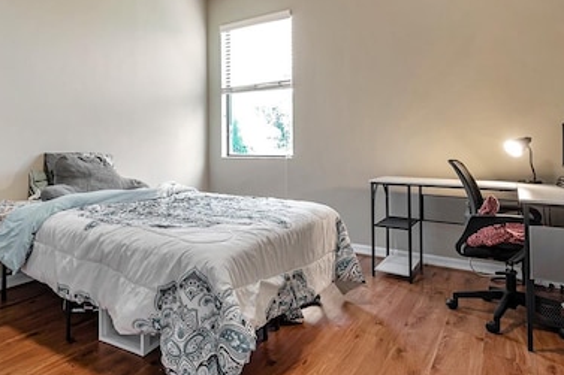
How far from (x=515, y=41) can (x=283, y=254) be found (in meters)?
2.73

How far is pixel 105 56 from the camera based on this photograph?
3.39 metres

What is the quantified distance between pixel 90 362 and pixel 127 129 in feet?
7.74

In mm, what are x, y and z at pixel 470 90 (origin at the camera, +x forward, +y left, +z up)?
(3635, -1518, 827)

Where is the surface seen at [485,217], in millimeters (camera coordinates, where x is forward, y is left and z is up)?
(2742, -1198, -168)

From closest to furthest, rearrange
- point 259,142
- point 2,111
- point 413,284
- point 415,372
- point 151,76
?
point 415,372 → point 2,111 → point 413,284 → point 151,76 → point 259,142

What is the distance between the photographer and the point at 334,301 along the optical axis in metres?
2.74

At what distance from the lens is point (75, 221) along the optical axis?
2124mm

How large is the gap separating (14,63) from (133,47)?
4.17 feet

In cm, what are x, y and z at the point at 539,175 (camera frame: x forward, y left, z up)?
(348, -190, 11)

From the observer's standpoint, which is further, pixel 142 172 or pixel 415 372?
pixel 142 172

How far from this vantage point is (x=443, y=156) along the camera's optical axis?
376 centimetres

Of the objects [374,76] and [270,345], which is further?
[374,76]

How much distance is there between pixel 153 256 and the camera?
173 cm

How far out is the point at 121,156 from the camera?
3.62m

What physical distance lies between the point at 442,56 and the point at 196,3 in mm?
2725

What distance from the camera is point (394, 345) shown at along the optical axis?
2.33 m

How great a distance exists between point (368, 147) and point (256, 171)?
1.27 meters

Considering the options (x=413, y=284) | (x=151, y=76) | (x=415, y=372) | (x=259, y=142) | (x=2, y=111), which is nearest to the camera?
(x=415, y=372)

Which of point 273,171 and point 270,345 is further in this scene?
point 273,171

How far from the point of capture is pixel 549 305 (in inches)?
103

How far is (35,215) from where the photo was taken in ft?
7.36

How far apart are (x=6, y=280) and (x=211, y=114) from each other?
2910 mm
